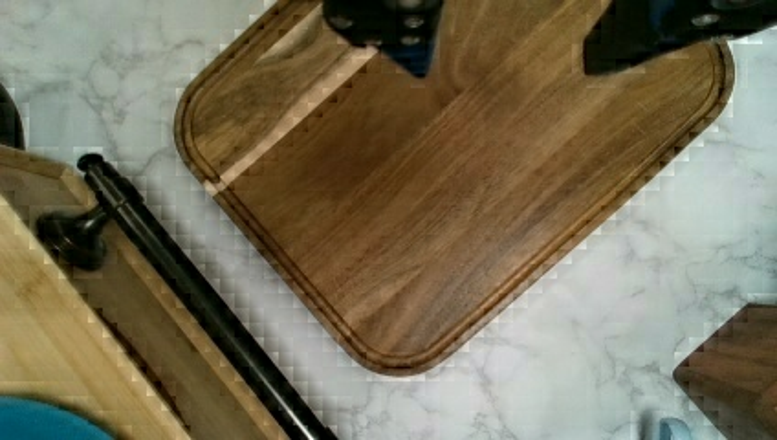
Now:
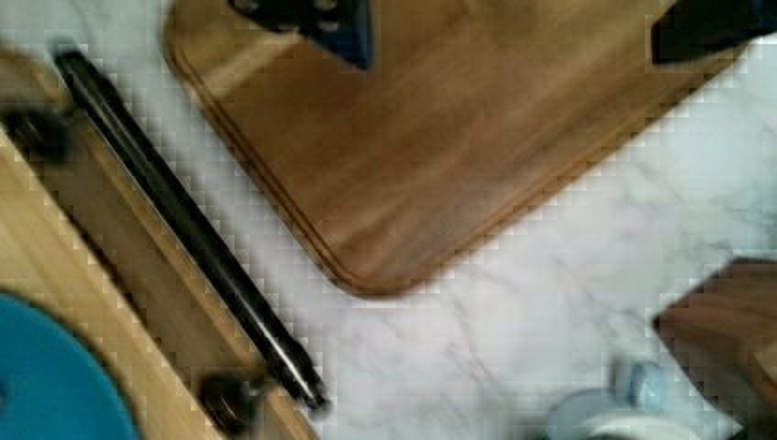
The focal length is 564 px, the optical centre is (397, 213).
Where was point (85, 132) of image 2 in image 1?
[112, 235]
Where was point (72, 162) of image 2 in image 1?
[101, 266]
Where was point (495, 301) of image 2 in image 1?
[515, 366]
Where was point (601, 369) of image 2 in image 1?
[631, 427]
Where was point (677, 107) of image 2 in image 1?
[668, 165]
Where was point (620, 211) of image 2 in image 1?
[627, 268]
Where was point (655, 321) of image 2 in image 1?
[675, 374]
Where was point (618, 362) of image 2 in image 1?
[647, 420]
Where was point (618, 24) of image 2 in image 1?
[603, 93]
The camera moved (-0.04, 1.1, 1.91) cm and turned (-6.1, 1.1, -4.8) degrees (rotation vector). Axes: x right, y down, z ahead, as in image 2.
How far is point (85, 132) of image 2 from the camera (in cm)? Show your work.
Match in image 1: (112, 235)
Lens distortion: small
With the camera's turn undone = (112, 235) rotated by (6.1, -1.1, 4.8) degrees = (99, 150)
Parallax in y = 150 - 132 = 18 px
Pixels from centre = 150 - 213 = -63 px
Depth = (focal length · move down - pixels from centre · move ahead) / parallax = (564 · 1.1 - (-63) · 1.91) / 18 = (620.4 - (-120.33)) / 18 = 740.73 / 18 = 41.2 cm
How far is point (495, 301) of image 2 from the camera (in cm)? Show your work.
Match in image 1: (515, 366)
Lens distortion: small
With the camera's turn undone = (515, 366) rotated by (6.1, -1.1, 4.8) degrees = (491, 311)
Parallax in y = 311 - 301 = 10 px
Pixels from centre = 311 - 213 = 98 px
Depth = (focal length · move down - pixels from centre · move ahead) / parallax = (564 · 1.1 - 98 · 1.91) / 10 = (620.4 - 187.18) / 10 = 433.22 / 10 = 43.3 cm
